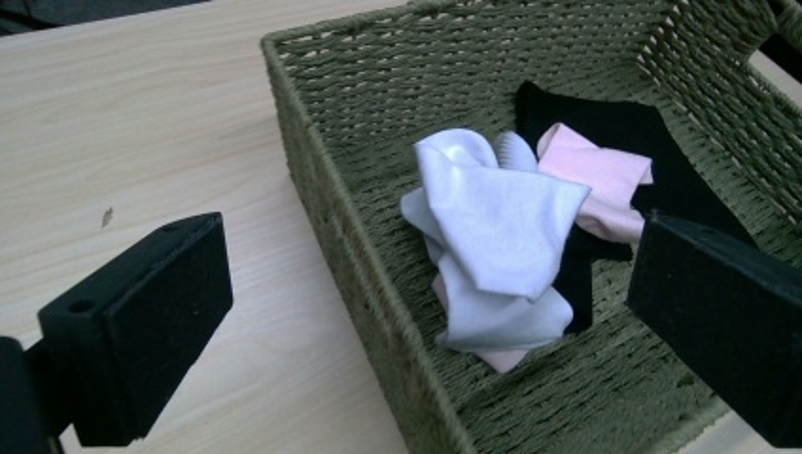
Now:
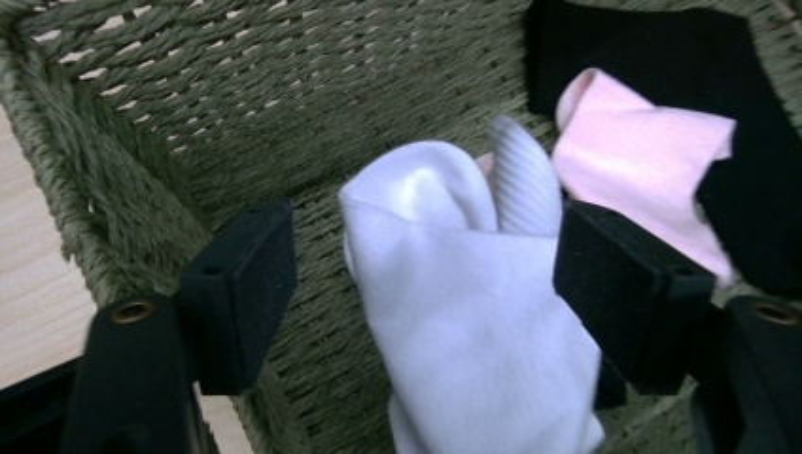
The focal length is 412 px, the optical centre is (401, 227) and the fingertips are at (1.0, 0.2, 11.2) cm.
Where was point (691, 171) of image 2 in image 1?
[626, 187]
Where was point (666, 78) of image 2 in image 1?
[606, 135]
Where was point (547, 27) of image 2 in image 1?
[528, 103]
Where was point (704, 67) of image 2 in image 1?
[632, 131]
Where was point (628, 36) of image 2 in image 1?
[581, 111]
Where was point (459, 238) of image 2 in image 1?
[480, 169]
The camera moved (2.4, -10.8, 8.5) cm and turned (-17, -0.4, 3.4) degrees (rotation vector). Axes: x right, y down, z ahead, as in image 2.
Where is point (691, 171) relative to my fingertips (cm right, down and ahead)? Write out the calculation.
Match in image 1: (626, 187)
Lens distortion: small
Without the rotation = (626, 187) rotated by (17, 0.4, -3.4) degrees = (642, 40)
Shift in y = 40 - 171 = -131 px
Pixels from centre = 40 - 227 = -187 px
Depth = (focal length * move down - pixels from centre * move ahead) / shift = (412 * (-10.8) - (-187) * 8.5) / (-131) = (-4449.6 - (-1589.5)) / (-131) = -2860.1 / (-131) = 21.8 cm
Right of the camera ≈ 15.5 cm
Down from the camera ≈ -3.0 cm
From the fingertips = (right, down, depth) - fingertips = (15.5, -3.0, 21.8) - (1.0, 0.2, 11.2) = (14.5, -3.2, 10.6) cm
Is that point where the fingertips would close? no
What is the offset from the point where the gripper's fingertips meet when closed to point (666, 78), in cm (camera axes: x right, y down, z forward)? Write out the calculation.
Match in image 1: (606, 135)
Lens distortion: small
Without the rotation = (606, 135) rotated by (17, 0.4, -3.4) degrees = (626, -22)
Shift in y = -22 - 78 = -100 px
Pixels from centre = -22 - 227 = -249 px
Depth = (focal length * move down - pixels from centre * move ahead) / shift = (412 * (-10.8) - (-249) * 8.5) / (-100) = (-4449.6 - (-2116.5)) / (-100) = -2333.1 / (-100) = 23.3 cm
Right of the camera ≈ 15.2 cm
Down from the camera ≈ -8.5 cm
From the fingertips = (right, down, depth) - fingertips = (15.2, -8.5, 23.3) - (1.0, 0.2, 11.2) = (14.2, -8.7, 12.1) cm
Is that point where the fingertips would close? no
